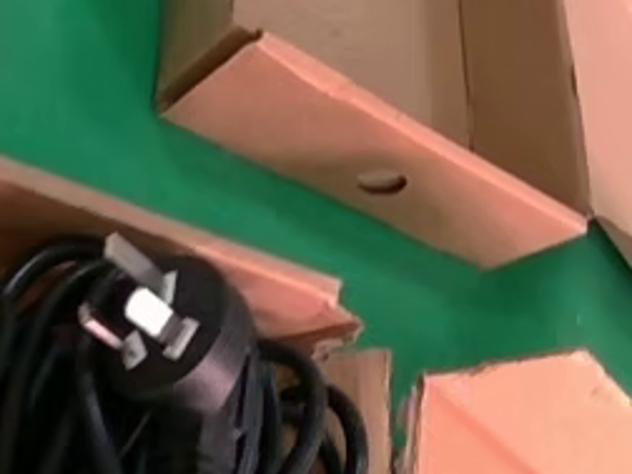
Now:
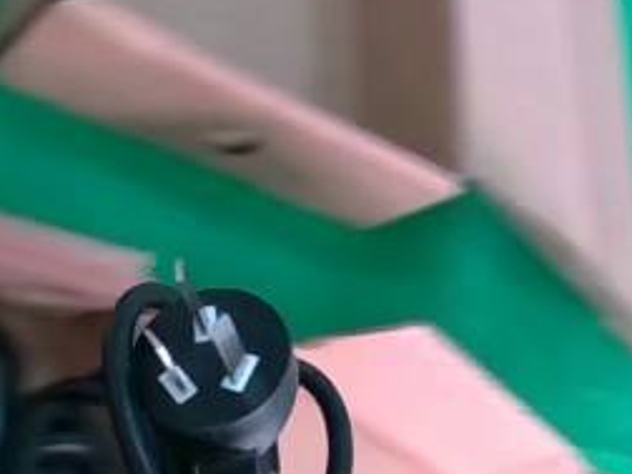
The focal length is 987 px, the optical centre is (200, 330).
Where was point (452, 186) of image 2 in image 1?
[584, 226]
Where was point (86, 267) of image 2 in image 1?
[280, 293]
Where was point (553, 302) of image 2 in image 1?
out of view
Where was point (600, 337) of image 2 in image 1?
out of view
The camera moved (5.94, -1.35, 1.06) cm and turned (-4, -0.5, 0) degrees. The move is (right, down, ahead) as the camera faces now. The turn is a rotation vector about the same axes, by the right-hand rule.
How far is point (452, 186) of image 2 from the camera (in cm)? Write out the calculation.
In image 1: (584, 226)
Lens distortion: small
Without the rotation = (584, 226) rotated by (4, 0.5, 0) degrees = (598, 155)
Parallax in x = 598 − 452 = 146 px
Pixels from centre = 598 − 200 = 398 px
Depth = (focal length × move right − pixels from centre × move ahead) ÷ parallax = (987 × 5.94 − 398 × 1.06) ÷ 146 = (5862.78 − 421.88) ÷ 146 = 5440.9 ÷ 146 = 37.3 cm
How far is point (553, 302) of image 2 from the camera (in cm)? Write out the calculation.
In image 1: out of view, so can't triangulate
Depth by eye ≈ 47.5 cm
